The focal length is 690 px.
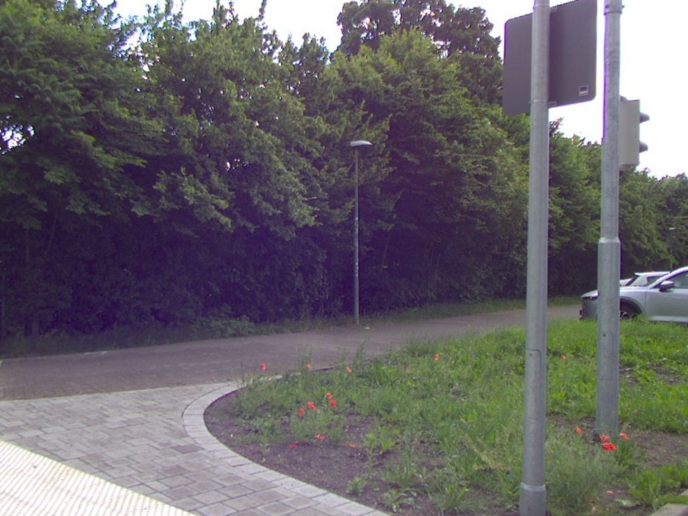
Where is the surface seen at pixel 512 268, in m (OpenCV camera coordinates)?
(6.18, 0.37, 26.69)

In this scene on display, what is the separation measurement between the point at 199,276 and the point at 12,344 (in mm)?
4453

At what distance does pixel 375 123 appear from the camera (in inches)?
677

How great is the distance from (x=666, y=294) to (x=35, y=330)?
13193mm

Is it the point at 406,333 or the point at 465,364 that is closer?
the point at 465,364

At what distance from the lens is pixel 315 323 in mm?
15093

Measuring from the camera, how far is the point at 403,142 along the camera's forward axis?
18.3 m

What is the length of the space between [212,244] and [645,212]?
2969 cm

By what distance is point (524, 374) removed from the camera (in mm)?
8951

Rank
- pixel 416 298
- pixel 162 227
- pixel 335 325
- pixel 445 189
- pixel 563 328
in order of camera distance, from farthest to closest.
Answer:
pixel 416 298 → pixel 445 189 → pixel 335 325 → pixel 563 328 → pixel 162 227

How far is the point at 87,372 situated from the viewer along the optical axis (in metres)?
8.33

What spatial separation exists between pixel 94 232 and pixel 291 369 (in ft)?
18.4

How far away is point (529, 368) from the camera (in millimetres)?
9638

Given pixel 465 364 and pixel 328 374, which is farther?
pixel 465 364

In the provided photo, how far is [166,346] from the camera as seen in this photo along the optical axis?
10.6m

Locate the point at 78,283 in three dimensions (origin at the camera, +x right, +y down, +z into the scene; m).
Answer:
(-5.00, 0.46, 12.46)

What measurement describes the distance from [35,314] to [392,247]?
12368mm

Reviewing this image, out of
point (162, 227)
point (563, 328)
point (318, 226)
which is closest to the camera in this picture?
point (162, 227)

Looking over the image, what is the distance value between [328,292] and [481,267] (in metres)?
7.61

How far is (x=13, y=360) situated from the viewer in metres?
9.12

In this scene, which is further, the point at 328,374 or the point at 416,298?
the point at 416,298

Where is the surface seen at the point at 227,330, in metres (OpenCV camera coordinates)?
(-2.18, 1.29, 12.65)

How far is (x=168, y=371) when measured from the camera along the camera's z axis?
8.51 m
